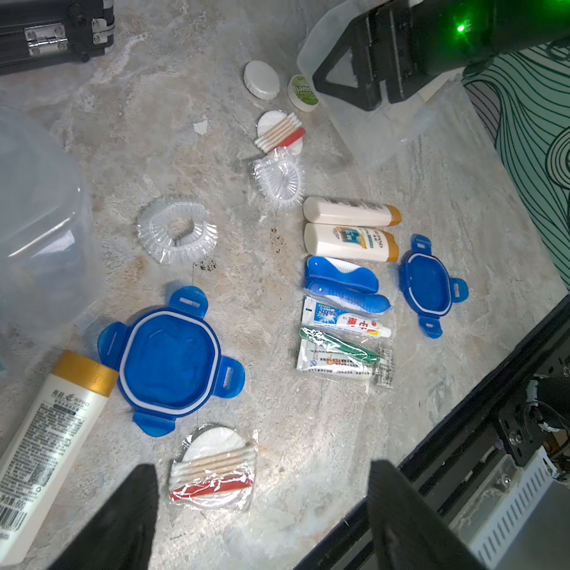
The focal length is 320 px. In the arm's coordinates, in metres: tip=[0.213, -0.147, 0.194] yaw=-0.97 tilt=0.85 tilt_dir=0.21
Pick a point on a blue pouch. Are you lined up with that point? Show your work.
Blue pouch: at (348, 280)
Spot straight below the gripper: (172, 425)
Offset right in the picture: about 0.185 m
Offset up in the picture: about 0.136 m
Picture right, in the arm's axes = (cos(yaw), sin(yaw)) = (cos(-0.97), sin(-0.97)) = (0.565, -0.825)
Picture up, in the arm's axes = (-sin(yaw), cos(yaw)) = (0.825, 0.565)
Move = offset right * picture right + offset up * picture up = 0.185 * (0.565, -0.825) + 0.136 * (0.825, 0.565) = (0.217, -0.076) m
Goal = tip + move = (0.213, -0.147) + (0.217, -0.076) = (0.430, -0.223) m
Length of the move = sqrt(0.217^2 + (-0.076)^2) = 0.230 m
Lined up (within 0.02 m)? 0.230 >= 0.02, so no
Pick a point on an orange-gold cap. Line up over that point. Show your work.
Orange-gold cap: at (85, 374)
Spot straight below the gripper: (172, 425)
Offset right in the picture: about -0.064 m
Offset up in the picture: about 0.035 m
Picture right, in the arm's axes = (cos(yaw), sin(yaw)) = (cos(-0.97), sin(-0.97)) = (0.565, -0.825)
Picture up, in the arm's axes = (-sin(yaw), cos(yaw)) = (0.825, 0.565)
Move = offset right * picture right + offset up * picture up = -0.064 * (0.565, -0.825) + 0.035 * (0.825, 0.565) = (-0.007, 0.073) m
Goal = tip + move = (0.213, -0.147) + (-0.007, 0.073) = (0.206, -0.074) m
Length of the move = sqrt((-0.007)^2 + 0.073^2) = 0.073 m
Lined up before the move (within 0.02 m)? 0.073 >= 0.02, so no
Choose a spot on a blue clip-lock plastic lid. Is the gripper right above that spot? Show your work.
Blue clip-lock plastic lid: at (170, 363)
Spot straight below the gripper: (172, 425)
Offset right in the picture: about -0.004 m
Offset up in the picture: about 0.045 m
Picture right, in the arm's axes = (cos(yaw), sin(yaw)) = (cos(-0.97), sin(-0.97)) = (0.565, -0.825)
Picture up, in the arm's axes = (-sin(yaw), cos(yaw)) = (0.825, 0.565)
Move = offset right * picture right + offset up * picture up = -0.004 * (0.565, -0.825) + 0.045 * (0.825, 0.565) = (0.035, 0.029) m
Goal = tip + move = (0.213, -0.147) + (0.035, 0.029) = (0.248, -0.118) m
Length of the move = sqrt(0.035^2 + 0.029^2) = 0.045 m
Lined up (within 0.02 m)? 0.045 >= 0.02, so no
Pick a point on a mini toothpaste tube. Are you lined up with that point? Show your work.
Mini toothpaste tube: at (346, 321)
Spot straight below the gripper: (172, 425)
Offset right in the picture: about 0.184 m
Offset up in the picture: about 0.093 m
Picture right, in the arm's axes = (cos(yaw), sin(yaw)) = (cos(-0.97), sin(-0.97)) = (0.565, -0.825)
Picture up, in the arm's axes = (-sin(yaw), cos(yaw)) = (0.825, 0.565)
Move = offset right * picture right + offset up * picture up = 0.184 * (0.565, -0.825) + 0.093 * (0.825, 0.565) = (0.181, -0.099) m
Goal = tip + move = (0.213, -0.147) + (0.181, -0.099) = (0.394, -0.246) m
Length of the move = sqrt(0.181^2 + (-0.099)^2) = 0.206 m
Lined up (within 0.02 m)? 0.206 >= 0.02, so no
